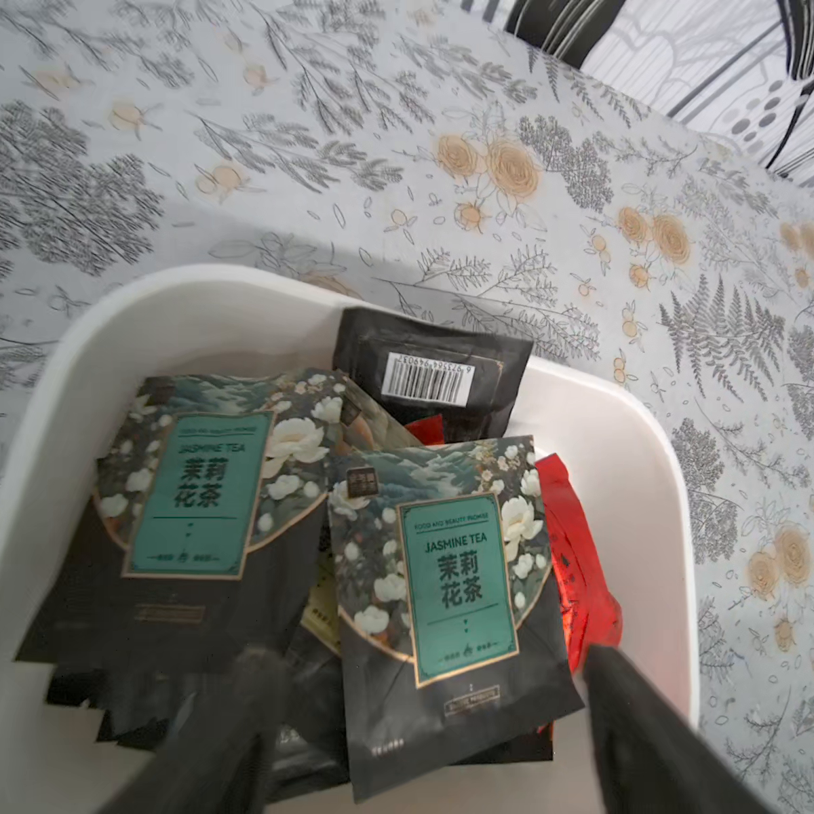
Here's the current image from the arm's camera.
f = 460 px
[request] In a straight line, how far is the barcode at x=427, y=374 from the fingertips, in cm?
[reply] Approximately 9.9 cm
